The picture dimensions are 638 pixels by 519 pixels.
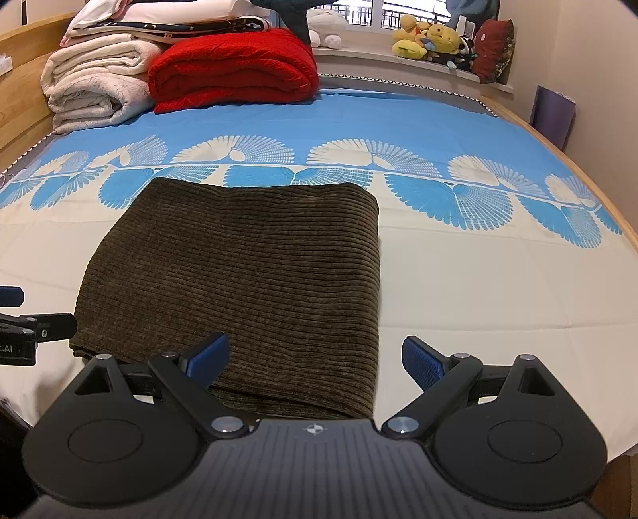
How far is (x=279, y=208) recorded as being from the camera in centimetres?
33.7

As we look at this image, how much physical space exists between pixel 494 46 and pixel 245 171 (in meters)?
1.39

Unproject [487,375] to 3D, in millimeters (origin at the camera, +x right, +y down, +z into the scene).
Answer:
(54, 33, 79)

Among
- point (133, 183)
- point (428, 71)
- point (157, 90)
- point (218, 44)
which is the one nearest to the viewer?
point (133, 183)

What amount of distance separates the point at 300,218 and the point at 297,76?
2.324 feet

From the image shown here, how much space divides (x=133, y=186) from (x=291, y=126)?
1.375ft

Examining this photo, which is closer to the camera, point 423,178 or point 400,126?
point 423,178

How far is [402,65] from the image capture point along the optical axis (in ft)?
3.72

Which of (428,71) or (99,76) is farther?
(428,71)

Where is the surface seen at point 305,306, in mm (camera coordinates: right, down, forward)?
(-10, 33, 268)

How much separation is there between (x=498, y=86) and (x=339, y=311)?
156.6cm

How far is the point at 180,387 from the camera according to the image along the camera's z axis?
0.07 meters

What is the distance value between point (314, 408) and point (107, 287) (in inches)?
9.49

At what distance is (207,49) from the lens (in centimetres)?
68.0

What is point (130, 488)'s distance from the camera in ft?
0.11

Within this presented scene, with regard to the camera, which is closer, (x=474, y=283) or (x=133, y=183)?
(x=474, y=283)

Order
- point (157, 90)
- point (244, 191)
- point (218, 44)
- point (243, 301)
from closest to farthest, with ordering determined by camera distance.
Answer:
point (243, 301)
point (244, 191)
point (218, 44)
point (157, 90)

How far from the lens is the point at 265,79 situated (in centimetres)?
78.7

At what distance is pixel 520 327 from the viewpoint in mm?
304

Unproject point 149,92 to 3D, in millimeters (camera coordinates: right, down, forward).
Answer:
(-600, -637, 810)

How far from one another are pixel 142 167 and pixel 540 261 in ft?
2.66

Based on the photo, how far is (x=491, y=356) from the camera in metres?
0.28

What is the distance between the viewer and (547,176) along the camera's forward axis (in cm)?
62.1
